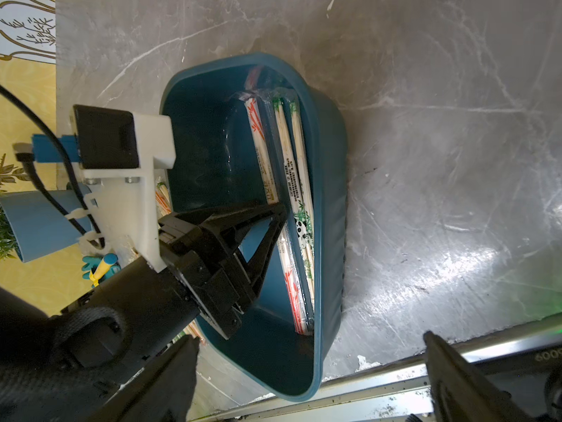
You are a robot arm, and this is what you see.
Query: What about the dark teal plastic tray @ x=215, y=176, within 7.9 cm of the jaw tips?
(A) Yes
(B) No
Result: B
